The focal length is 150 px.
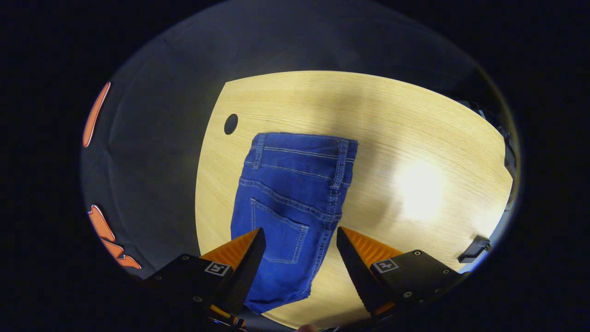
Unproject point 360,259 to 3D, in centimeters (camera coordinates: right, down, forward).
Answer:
(4.7, 7.4, 8.0)

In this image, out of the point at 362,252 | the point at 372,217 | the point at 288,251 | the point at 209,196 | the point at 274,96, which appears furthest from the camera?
the point at 209,196

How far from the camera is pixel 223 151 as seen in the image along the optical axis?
0.326m

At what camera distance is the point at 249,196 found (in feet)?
0.775

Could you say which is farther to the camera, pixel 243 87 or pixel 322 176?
pixel 243 87

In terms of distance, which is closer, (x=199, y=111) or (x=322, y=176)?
(x=322, y=176)

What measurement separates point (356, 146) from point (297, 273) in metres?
0.239

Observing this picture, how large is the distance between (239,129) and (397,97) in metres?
0.304

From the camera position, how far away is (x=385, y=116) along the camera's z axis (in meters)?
0.152

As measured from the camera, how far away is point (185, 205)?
1.280 feet

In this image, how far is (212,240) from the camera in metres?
0.377

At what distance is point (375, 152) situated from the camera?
15.9 cm

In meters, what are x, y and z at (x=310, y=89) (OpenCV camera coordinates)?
(0.024, -0.150, 0.209)

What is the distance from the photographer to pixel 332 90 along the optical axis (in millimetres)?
189

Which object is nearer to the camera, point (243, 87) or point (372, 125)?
point (372, 125)

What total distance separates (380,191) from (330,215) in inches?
2.71

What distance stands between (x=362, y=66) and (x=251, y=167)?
0.536m

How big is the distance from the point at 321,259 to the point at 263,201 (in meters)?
0.135

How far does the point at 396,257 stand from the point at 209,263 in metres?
0.123

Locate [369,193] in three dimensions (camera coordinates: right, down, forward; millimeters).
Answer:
(90, 32, 161)

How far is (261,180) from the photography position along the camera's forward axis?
0.740 feet

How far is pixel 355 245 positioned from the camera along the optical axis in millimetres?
102

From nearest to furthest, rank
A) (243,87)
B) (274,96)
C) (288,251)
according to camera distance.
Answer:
1. (288,251)
2. (274,96)
3. (243,87)
